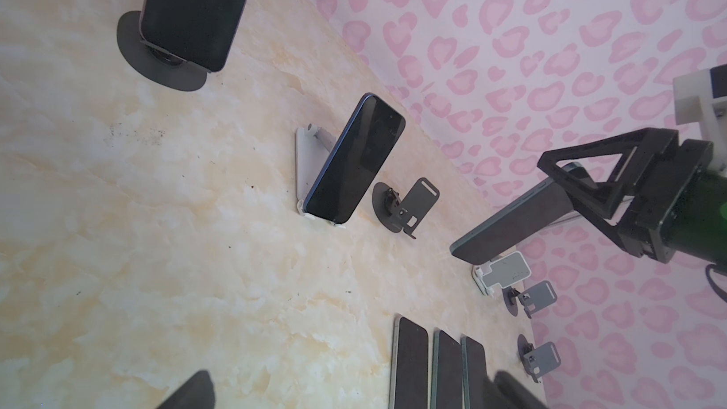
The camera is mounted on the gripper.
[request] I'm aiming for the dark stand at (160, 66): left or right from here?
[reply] Left, as far as I can tell.
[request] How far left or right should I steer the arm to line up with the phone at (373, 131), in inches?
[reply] Around 1.3 in right.
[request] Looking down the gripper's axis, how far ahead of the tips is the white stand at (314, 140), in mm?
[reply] 364 mm forward.
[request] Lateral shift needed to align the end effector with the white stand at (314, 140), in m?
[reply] Close to 0.044 m left.
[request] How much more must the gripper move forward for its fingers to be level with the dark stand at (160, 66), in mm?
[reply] Still 278 mm.
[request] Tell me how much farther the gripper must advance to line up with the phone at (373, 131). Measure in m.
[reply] Looks like 0.281 m.
